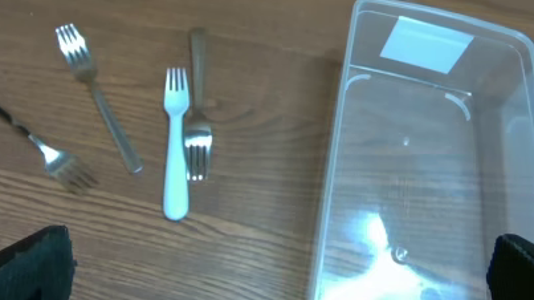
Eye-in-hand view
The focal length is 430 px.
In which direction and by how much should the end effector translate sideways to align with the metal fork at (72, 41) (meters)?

My estimate is 0.226 m left.

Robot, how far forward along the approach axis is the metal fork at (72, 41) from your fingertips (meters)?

Approximately 0.366 m.

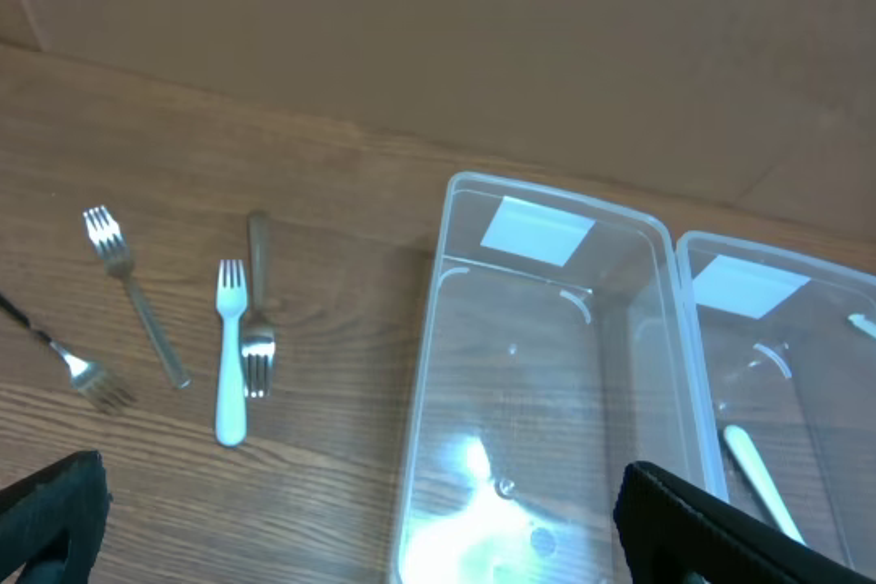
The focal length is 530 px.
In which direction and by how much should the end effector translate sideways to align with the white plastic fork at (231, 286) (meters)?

My estimate is 0.115 m left.

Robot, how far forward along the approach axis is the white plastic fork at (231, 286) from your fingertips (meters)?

Approximately 0.336 m.

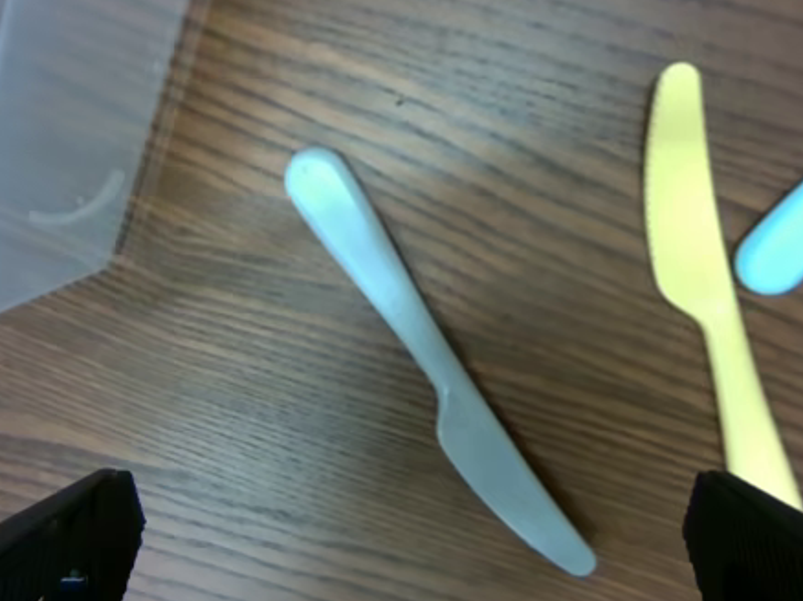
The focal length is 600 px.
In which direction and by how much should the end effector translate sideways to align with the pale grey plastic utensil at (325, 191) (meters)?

My estimate is 0.026 m left.

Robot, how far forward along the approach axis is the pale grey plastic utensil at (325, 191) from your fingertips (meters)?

Approximately 0.114 m.

